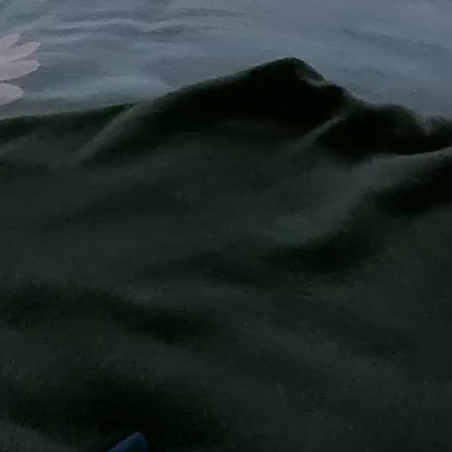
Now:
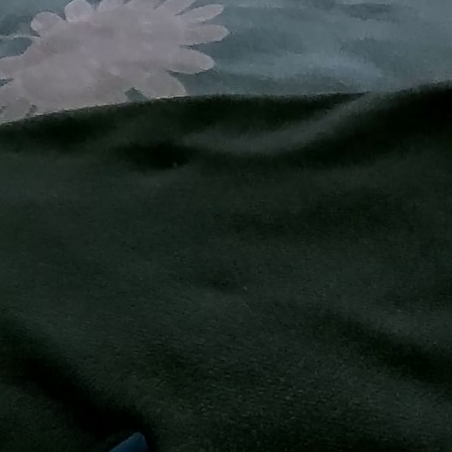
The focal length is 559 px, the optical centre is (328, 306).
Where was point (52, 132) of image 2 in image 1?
out of view
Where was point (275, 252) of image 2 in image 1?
[49, 245]
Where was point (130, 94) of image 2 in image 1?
out of view
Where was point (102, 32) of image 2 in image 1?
out of view
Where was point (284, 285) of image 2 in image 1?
[54, 273]
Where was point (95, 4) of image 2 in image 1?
out of view
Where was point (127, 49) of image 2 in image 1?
out of view
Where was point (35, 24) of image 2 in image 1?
out of view
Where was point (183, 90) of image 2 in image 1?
out of view
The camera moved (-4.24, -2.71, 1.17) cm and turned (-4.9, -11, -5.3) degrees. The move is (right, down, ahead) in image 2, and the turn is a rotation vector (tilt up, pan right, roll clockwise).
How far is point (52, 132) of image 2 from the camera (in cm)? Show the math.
Same point in image 1: out of view, so can't triangulate
Estimated depth ≈ 21.0 cm
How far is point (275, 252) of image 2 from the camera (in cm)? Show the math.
Same point in image 1: (49, 245)
Lens distortion: too large to triangulate
Estimated depth ≈ 17.9 cm
